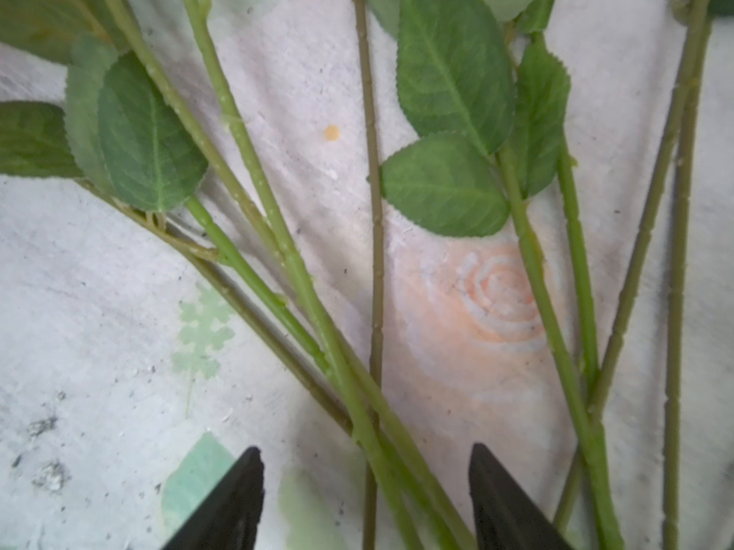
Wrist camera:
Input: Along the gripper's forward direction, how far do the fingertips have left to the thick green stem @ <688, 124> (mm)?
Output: 76 millimetres.
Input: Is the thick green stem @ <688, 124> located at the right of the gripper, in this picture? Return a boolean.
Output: True
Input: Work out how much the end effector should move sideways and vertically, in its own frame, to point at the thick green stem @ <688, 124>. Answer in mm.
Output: 126 millimetres right; 81 millimetres up.
